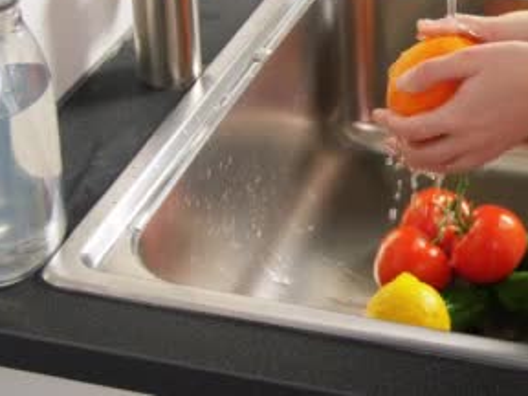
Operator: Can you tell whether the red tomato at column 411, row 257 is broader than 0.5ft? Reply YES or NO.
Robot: NO
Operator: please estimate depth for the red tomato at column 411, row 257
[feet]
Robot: 5.3ft
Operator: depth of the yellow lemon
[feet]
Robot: 4.9ft
